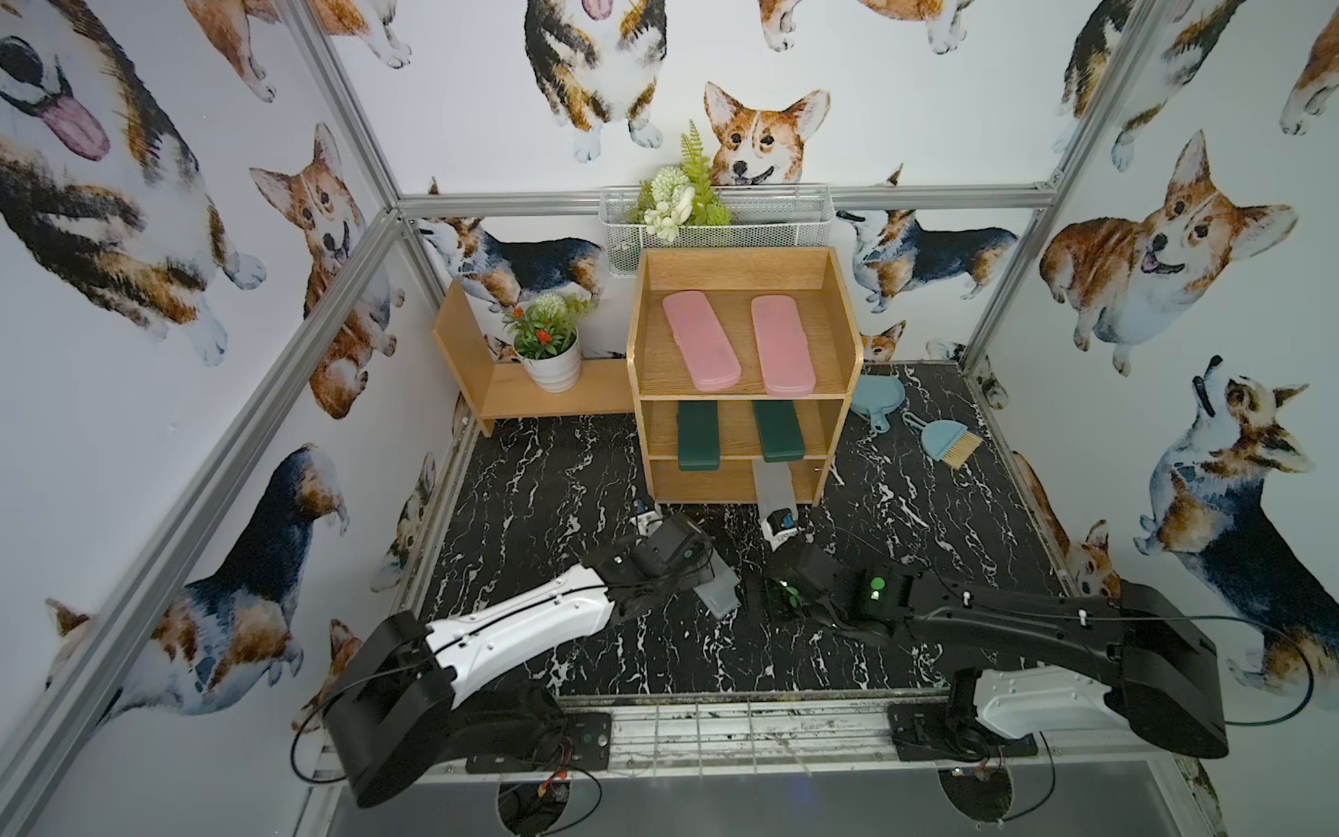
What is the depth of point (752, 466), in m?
1.019
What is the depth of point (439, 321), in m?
0.909
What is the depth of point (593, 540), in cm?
96.4
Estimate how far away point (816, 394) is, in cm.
75.8
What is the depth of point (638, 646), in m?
0.841
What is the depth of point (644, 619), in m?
0.867
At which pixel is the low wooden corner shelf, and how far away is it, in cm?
(497, 390), 111.7 cm
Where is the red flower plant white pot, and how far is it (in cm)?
(547, 339), 99.5 cm
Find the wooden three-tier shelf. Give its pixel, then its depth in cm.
(828, 323), 86.2 cm
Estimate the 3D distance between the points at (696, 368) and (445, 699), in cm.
50.7
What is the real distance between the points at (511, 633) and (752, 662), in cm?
46.6
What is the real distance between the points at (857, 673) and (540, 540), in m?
0.586
